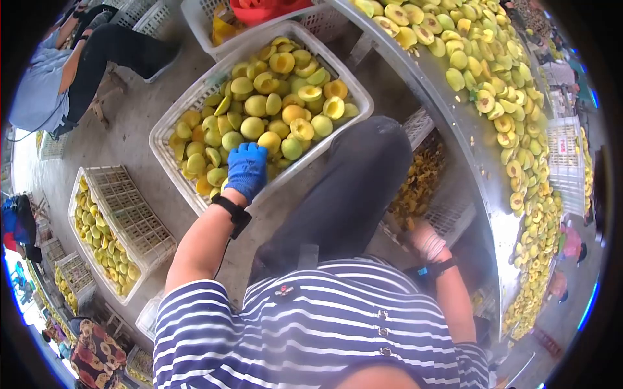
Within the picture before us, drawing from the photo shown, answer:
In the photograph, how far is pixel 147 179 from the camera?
0.678 meters

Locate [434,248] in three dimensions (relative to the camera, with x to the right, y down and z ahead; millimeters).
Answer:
(293, 118, 373)

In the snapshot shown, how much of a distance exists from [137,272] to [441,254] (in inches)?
36.83

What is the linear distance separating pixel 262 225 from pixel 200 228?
481 millimetres

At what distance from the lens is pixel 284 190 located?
745mm

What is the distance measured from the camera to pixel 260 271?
37.4 centimetres

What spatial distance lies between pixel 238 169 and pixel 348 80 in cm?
34.4

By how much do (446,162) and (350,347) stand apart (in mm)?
921

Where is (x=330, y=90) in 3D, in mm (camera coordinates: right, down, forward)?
(68, -278, 471)

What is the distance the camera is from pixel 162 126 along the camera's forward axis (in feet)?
1.383

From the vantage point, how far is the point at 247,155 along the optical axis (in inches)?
16.29

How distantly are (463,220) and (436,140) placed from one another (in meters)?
0.421

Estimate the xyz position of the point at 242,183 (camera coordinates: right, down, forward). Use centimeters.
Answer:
(-12.5, -2.6, 38.9)

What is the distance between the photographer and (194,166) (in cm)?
46.0

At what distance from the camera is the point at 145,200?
683 mm

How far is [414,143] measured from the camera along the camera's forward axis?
0.448m

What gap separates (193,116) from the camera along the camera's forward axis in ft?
1.516

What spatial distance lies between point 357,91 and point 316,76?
0.112 metres
